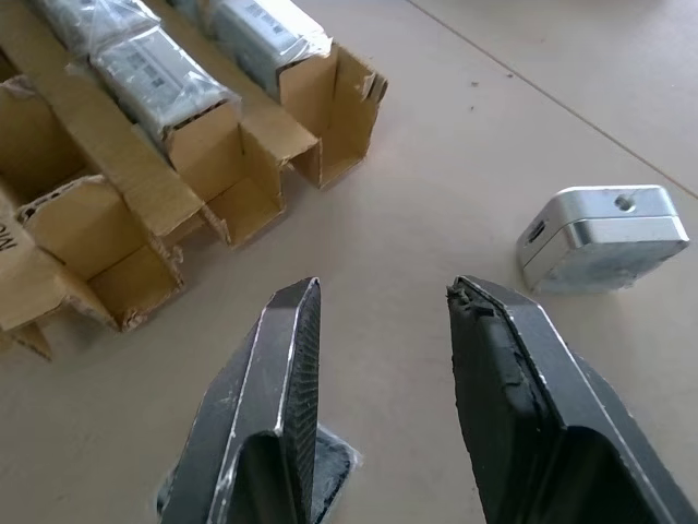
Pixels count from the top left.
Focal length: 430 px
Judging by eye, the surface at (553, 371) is 62 mm from the camera.
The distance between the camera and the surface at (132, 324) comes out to 142 mm.
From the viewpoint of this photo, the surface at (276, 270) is 163 mm away.
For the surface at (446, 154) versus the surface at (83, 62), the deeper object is the surface at (446, 154).
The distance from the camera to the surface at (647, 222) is 139 mm.
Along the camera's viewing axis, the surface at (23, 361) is 142 mm out.
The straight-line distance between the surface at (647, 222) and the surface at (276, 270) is 127 mm.
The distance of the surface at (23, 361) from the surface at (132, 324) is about 39 mm.
